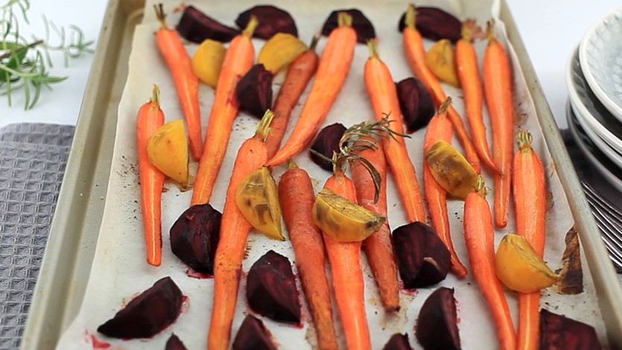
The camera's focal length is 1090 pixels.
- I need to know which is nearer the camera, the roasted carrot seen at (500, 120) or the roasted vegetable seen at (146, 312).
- The roasted vegetable is the nearer one.
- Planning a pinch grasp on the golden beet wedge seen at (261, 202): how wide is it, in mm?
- About 24 millimeters across.
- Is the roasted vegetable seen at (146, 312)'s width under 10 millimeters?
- No.
